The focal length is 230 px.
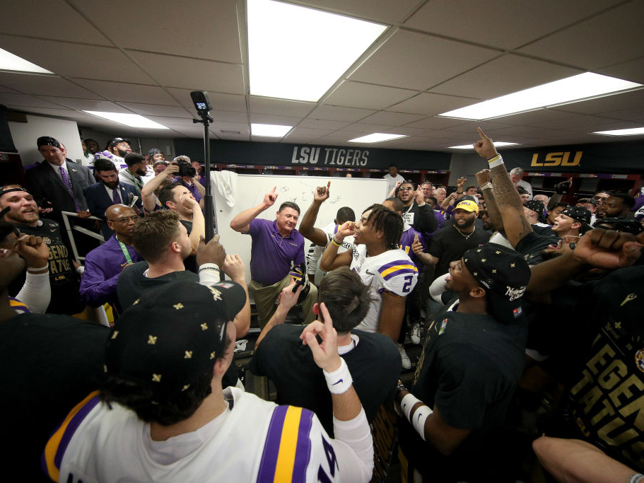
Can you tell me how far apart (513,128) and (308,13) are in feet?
15.5

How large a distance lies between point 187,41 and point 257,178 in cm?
180

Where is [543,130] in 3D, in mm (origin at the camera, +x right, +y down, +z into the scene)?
(4256, -2140, 4480)

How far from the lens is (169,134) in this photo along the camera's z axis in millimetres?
6655

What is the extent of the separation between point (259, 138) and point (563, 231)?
23.1ft

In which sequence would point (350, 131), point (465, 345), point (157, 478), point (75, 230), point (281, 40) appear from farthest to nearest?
point (350, 131), point (75, 230), point (281, 40), point (465, 345), point (157, 478)

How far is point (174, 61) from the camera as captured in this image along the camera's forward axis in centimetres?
210

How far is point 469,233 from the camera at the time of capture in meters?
2.80

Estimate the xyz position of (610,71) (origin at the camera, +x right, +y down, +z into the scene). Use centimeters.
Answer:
(243, -143, 197)

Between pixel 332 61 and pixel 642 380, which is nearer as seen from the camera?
pixel 642 380

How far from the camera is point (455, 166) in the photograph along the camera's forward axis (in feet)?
31.6

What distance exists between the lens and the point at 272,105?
3451 millimetres

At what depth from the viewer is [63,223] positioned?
353 centimetres

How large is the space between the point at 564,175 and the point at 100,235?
10192mm

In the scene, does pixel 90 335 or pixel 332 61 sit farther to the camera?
pixel 332 61

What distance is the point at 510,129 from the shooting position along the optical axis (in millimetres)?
4413

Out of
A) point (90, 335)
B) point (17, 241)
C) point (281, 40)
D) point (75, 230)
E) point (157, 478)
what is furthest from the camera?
point (75, 230)

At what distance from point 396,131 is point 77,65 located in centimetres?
502

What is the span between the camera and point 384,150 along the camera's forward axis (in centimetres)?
851

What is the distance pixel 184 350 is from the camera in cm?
53

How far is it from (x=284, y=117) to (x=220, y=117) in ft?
4.01

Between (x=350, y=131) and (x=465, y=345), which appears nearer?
(x=465, y=345)

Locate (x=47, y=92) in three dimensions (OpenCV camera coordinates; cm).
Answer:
(-373, -202, 308)
